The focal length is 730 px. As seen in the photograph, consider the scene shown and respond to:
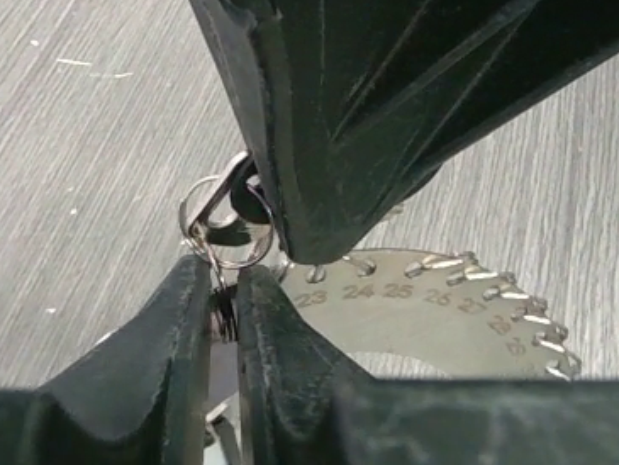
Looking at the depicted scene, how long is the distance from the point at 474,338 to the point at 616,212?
0.16m

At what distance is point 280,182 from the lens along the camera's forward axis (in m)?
0.11

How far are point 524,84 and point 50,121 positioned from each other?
10.07 inches

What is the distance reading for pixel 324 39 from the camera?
9.2 cm

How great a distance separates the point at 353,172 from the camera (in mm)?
120

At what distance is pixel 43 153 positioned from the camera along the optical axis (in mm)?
310

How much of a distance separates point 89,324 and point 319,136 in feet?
0.63

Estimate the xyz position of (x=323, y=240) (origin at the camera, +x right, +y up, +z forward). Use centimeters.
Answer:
(0.2, -0.1, 13.2)

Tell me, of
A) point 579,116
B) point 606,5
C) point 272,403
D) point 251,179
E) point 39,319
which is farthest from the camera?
point 579,116

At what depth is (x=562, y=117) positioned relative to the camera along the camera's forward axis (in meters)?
0.34

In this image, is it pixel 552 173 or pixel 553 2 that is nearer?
pixel 553 2

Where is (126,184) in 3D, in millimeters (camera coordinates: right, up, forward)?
(-78, 21, 305)

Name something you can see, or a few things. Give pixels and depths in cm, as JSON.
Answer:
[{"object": "thin metal key", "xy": [226, 306], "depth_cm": 11.4}]

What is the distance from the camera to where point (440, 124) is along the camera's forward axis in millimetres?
122

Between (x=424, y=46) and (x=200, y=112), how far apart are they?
0.24 meters

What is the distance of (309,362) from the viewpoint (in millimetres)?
92

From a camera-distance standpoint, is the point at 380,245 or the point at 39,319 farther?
the point at 380,245

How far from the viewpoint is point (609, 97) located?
0.35 meters
